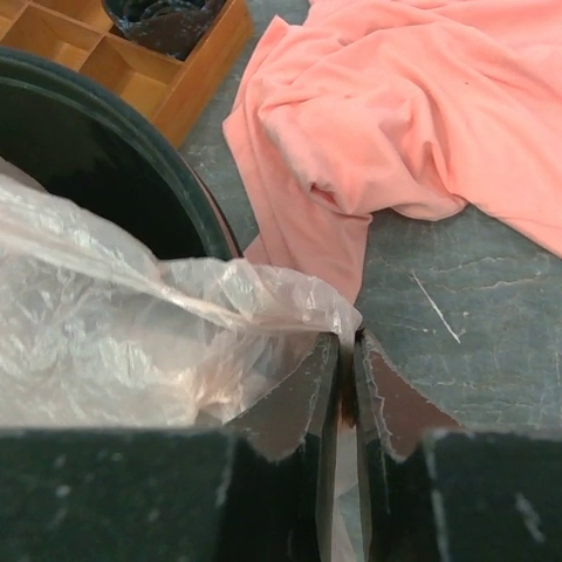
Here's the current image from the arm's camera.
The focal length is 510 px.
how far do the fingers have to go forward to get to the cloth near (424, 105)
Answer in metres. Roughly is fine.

That'd be 0.30 m.

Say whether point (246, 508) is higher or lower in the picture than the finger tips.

Point (246, 508) is lower in the picture.

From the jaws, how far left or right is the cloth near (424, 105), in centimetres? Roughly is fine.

Just about 6 cm right.

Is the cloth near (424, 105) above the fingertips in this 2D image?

Yes.

